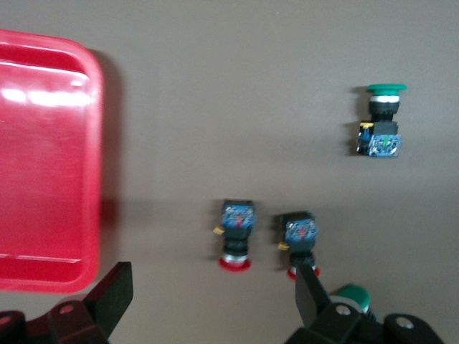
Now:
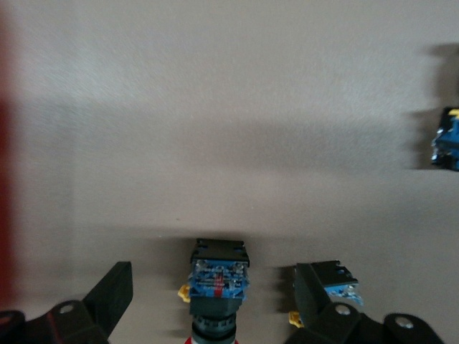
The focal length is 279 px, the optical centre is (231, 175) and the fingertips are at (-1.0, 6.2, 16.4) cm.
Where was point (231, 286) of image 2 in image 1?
[245, 220]
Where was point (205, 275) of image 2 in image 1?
[231, 214]
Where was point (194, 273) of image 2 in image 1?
[225, 213]
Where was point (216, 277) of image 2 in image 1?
[237, 215]
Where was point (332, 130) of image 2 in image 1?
[300, 134]
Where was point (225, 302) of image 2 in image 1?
[242, 231]
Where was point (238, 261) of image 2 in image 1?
[250, 206]
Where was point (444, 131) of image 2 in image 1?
[361, 134]
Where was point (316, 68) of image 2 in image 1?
[289, 101]
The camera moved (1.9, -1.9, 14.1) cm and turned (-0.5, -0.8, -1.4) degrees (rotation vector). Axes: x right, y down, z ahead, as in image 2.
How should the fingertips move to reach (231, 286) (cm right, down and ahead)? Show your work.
Same point in image 1: (245, 220)
Lens distortion: small
With the camera's turn undone = (245, 220) rotated by (0.5, 0.8, 1.4) degrees = (248, 218)
Parallax in y = 218 - 286 = -68 px
Pixels from centre = 218 - 175 = 43 px
Depth = (focal length · move down - pixels from centre · move ahead) / parallax = (279 · (-1.9) - 43 · 14.1) / (-68) = (-530.1 - 606.3) / (-68) = -1136.4 / (-68) = 16.7 cm
Right of the camera = (x - centre x) · depth / focal length = (231 - 231) · 16.7 / 279 = 0.0 cm
Down from the camera = (y - centre y) · depth / focal length = (286 - 175) · 16.7 / 279 = 6.6 cm
Offset = (right, down, depth) - fingertips = (0.0, 6.6, 16.7) - (-1.0, 6.2, 16.4) = (1.0, 0.4, 0.3) cm
Is that point where the fingertips would close? yes
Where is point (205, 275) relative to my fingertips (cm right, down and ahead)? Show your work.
Same point in image 1: (231, 214)
Lens distortion: small
With the camera's turn undone = (231, 214) rotated by (0.5, 0.8, 1.4) degrees = (234, 212)
Parallax in y = 212 - 275 = -63 px
Pixels from centre = 212 - 175 = 37 px
Depth = (focal length · move down - pixels from centre · move ahead) / parallax = (279 · (-1.9) - 37 · 14.1) / (-63) = (-530.1 - 521.7) / (-63) = -1051.8 / (-63) = 16.7 cm
Right of the camera = (x - centre x) · depth / focal length = (205 - 231) · 16.7 / 279 = -1.6 cm
Down from the camera = (y - centre y) · depth / focal length = (275 - 175) · 16.7 / 279 = 6.0 cm
Offset = (right, down, depth) - fingertips = (-1.6, 6.0, 16.7) - (-1.0, 6.2, 16.4) = (-0.6, -0.2, 0.3) cm
Is that point where the fingertips would close? yes
